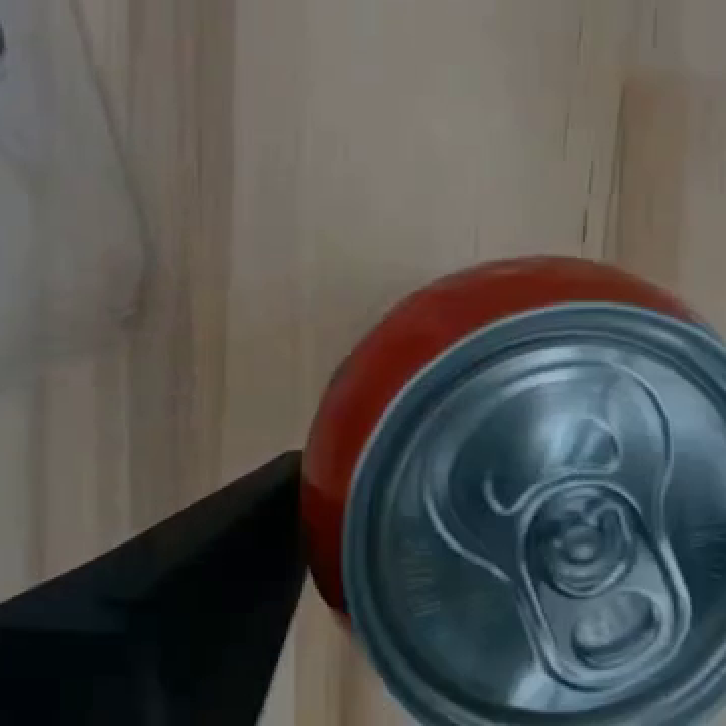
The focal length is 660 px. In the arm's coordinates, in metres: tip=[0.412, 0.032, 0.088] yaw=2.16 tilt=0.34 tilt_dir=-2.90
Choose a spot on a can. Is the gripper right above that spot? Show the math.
Can: pixel (557, 482)
Where the gripper would land: (512, 483)
Gap right in the image ≈ -0.003 m
Gap up in the image ≈ 0.008 m
Image right, in the arm's axes = (cos(yaw), sin(yaw)) = (cos(2.16), sin(2.16)) = (-0.556, 0.831)
Image up, in the arm's axes = (-sin(yaw), cos(yaw)) = (-0.831, -0.556)
Move = gap right × image right + gap up × image up = -0.003 × (-0.556, 0.831) + 0.008 × (-0.831, -0.556) = (-0.005, -0.007) m
New position = tip + move = (0.412, 0.032) + (-0.005, -0.007) = (0.407, 0.025) m
Length of the move = √((-0.005)² + (-0.007)²) = 0.009 m
Lined up (within 0.02 m)? 0.009 < 0.02, so yes
